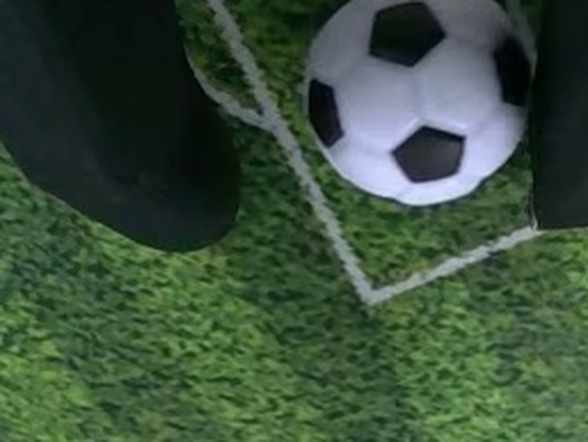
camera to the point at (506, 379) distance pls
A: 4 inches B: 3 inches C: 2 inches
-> A
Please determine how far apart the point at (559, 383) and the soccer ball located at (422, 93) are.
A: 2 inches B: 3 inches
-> A
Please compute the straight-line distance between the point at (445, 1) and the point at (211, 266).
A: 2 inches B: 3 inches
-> A
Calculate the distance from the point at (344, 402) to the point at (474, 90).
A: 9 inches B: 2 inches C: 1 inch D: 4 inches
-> B
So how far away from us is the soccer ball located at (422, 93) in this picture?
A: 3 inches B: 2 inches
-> A
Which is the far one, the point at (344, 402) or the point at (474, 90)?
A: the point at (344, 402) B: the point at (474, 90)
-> A
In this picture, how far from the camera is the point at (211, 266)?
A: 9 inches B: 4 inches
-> B
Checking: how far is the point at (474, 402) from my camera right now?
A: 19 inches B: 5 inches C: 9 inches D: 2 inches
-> B
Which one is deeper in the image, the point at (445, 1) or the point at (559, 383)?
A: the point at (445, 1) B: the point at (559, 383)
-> B
